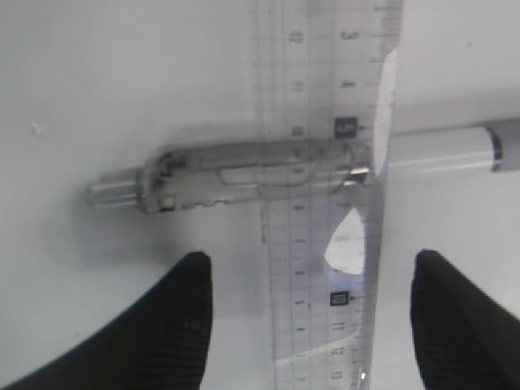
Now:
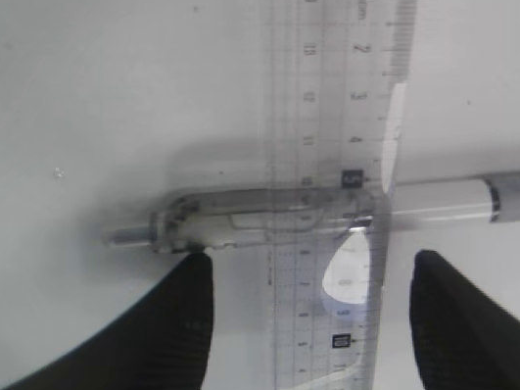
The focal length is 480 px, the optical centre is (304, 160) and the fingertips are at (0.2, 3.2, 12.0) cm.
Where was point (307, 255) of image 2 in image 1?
[301, 210]
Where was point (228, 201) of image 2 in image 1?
[216, 155]
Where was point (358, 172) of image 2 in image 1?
[352, 120]
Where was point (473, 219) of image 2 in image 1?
[474, 168]
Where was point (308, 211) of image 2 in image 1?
[301, 164]
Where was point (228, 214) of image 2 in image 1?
[217, 169]
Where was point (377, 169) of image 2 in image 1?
[372, 116]
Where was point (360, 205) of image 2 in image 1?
[355, 157]
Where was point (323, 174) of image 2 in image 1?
[315, 124]
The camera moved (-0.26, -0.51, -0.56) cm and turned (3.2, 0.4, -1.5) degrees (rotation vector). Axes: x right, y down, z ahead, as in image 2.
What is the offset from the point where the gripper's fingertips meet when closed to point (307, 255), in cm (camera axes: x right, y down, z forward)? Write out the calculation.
Match in image 1: (301, 210)
Lens distortion: small
With the camera's turn undone = (301, 210) rotated by (-3.2, -0.4, 1.5) degrees = (296, 237)
Disparity in y = 237 - 255 = -18 px
Pixels from centre = 237 - 160 = 77 px
Depth = (focal length * move down - pixels from centre * move ahead) / disparity = (480 * (-0.51) - 77 * (-0.56)) / (-18) = (-244.8 - (-43.12)) / (-18) = -201.68 / (-18) = 11.2 cm
Right of the camera = (x - centre x) * depth / focal length = (307 - 304) * 11.2 / 480 = 0.1 cm
Down from the camera = (y - centre y) * depth / focal length = (255 - 160) * 11.2 / 480 = 2.2 cm
From the fingertips = (right, down, depth) - fingertips = (0.1, 2.2, 11.2) - (0.2, 3.2, 12.0) = (-0.1, -1.0, -0.8) cm
Would the fingertips close on that exact spot? maybe
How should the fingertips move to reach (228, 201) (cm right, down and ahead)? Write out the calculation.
Match in image 1: (216, 155)
Lens distortion: small
With the camera's turn undone = (216, 155) rotated by (-3.2, -0.4, 1.5) degrees = (212, 179)
Disparity in y = 179 - 201 = -22 px
Pixels from centre = 179 - 160 = 19 px
Depth = (focal length * move down - pixels from centre * move ahead) / disparity = (480 * (-0.51) - 19 * (-0.56)) / (-22) = (-244.8 - (-10.64)) / (-22) = -234.16 / (-22) = 10.6 cm
Right of the camera = (x - centre x) * depth / focal length = (228 - 304) * 10.6 / 480 = -1.7 cm
Down from the camera = (y - centre y) * depth / focal length = (201 - 160) * 10.6 / 480 = 0.9 cm
From the fingertips = (right, down, depth) - fingertips = (-1.7, 0.9, 10.6) - (0.2, 3.2, 12.0) = (-1.9, -2.3, -1.4) cm
Would the fingertips close on that exact spot? no
